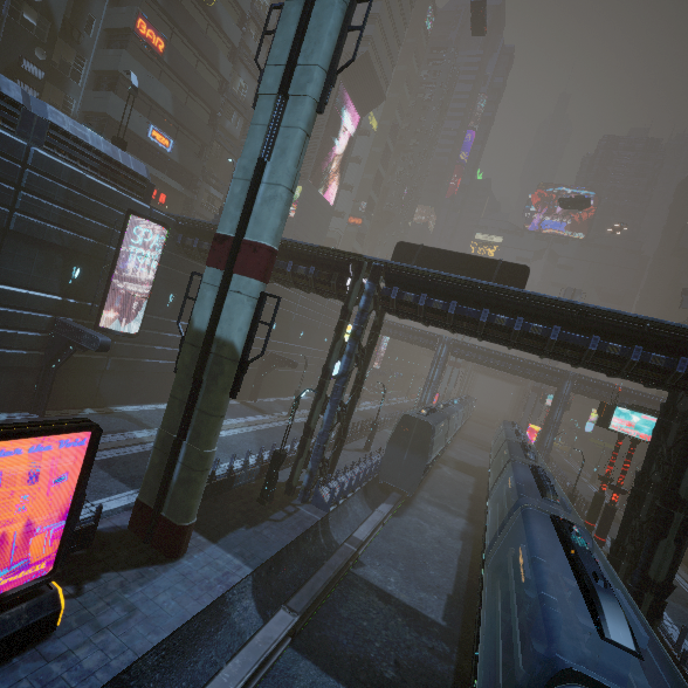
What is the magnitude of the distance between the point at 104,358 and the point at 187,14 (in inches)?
1095

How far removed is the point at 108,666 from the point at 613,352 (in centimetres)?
1750

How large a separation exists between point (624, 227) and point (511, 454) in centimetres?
6666

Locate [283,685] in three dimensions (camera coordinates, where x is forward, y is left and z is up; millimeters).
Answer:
(9773, 1625, -9179)

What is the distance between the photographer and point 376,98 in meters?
58.1

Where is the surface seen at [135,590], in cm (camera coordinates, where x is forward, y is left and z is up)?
(994, 570, -673)

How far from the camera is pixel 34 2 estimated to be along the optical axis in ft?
74.8

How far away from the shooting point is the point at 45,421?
24.0 feet

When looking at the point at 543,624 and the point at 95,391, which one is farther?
the point at 95,391

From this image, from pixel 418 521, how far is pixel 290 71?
23.0 m

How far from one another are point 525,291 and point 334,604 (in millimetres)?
13676

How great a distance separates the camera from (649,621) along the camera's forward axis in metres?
12.7

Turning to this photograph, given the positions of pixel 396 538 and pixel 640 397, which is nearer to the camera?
pixel 396 538

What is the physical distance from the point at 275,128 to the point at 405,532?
20.2 m

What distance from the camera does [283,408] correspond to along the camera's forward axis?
35.6 meters

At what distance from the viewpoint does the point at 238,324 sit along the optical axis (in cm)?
1127

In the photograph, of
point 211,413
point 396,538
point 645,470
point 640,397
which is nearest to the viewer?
point 211,413

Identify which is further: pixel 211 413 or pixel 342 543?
pixel 342 543

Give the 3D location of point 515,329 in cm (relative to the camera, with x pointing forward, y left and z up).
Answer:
(1511, -685, 56)

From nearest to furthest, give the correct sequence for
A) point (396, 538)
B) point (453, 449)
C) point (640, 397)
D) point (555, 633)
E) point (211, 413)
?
point (555, 633) → point (211, 413) → point (396, 538) → point (640, 397) → point (453, 449)

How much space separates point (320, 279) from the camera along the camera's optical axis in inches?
762

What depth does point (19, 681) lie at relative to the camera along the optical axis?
7.01m

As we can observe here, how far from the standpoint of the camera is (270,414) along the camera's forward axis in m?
32.1
